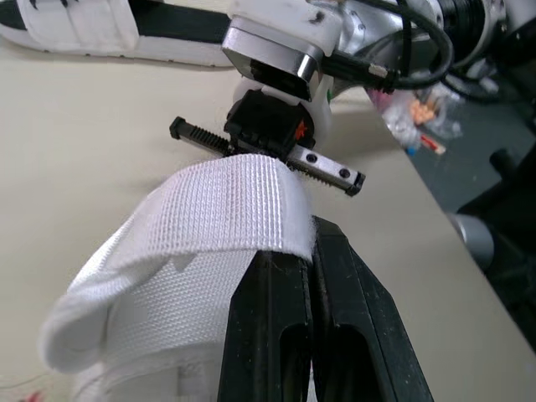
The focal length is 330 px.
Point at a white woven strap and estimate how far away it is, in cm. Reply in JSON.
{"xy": [86, 25], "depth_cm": 30.6}
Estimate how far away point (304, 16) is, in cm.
12.8
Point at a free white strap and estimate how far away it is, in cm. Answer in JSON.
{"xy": [240, 203], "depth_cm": 7.3}
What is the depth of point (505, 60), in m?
0.272
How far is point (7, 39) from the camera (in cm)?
33.3
